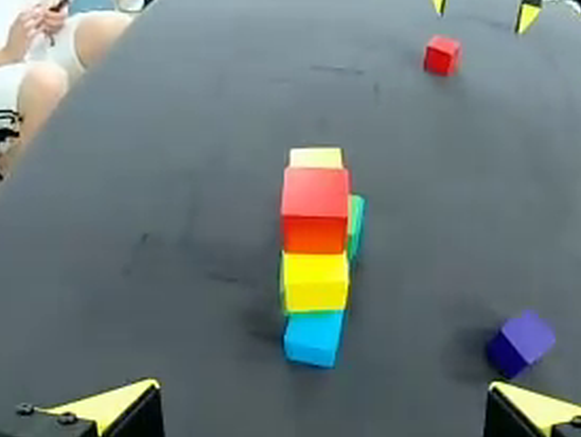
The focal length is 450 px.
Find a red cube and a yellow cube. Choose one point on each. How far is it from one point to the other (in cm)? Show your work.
Red cube: at (312, 189), depth ≈ 20.7 cm
Yellow cube: at (312, 278), depth ≈ 21.3 cm
Gap across the image ≈ 4.2 cm
Depth gap = 21.3 − 20.7 = 0.6 cm
Distance = √(gap across the image² + depth gap²) = √(4.2² + 0.6²) = 4.2 cm
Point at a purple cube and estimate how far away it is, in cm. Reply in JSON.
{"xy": [520, 344], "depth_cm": 25.3}
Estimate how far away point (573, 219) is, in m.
0.35
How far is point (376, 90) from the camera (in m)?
0.45
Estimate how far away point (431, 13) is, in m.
0.57
